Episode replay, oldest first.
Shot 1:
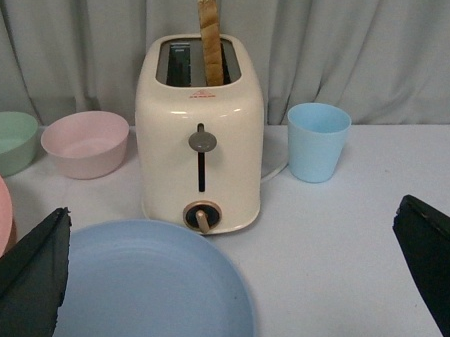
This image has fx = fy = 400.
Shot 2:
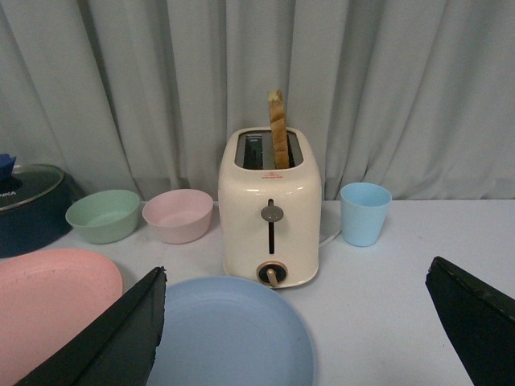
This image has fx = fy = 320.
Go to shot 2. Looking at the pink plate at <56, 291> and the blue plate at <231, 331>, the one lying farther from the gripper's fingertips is the pink plate.
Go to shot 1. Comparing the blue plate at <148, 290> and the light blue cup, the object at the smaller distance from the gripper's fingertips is the blue plate.
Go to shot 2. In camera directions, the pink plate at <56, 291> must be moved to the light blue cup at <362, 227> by 17.1 in right, 3.3 in up and 2.0 in forward.
